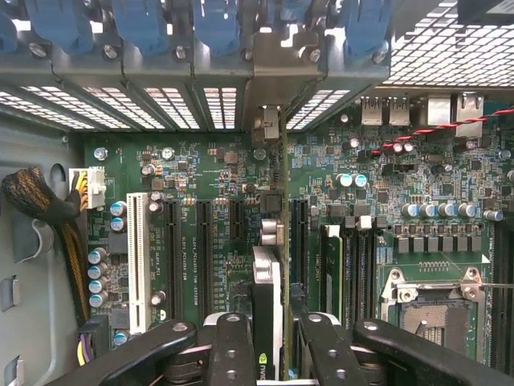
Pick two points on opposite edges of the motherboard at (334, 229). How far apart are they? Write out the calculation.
Real span ~ 27.6 cm
Opposite edges: (87, 219), (493, 237)
Span in pixels = sqrt((493 - 87)**2 + (237 - 219)**2) = 406 px
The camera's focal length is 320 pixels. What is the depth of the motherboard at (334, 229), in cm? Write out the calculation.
Distance = focal length * real span / span in pixels = 320 * 27.6 / 406 = 21.8 cm
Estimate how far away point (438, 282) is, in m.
0.217
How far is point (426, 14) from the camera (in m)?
0.100
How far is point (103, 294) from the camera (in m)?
0.199
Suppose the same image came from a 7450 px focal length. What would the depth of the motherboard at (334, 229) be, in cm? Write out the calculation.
Distance = focal length * real span / span in pixels = 7450 * 27.6 / 406 = 506.5 cm
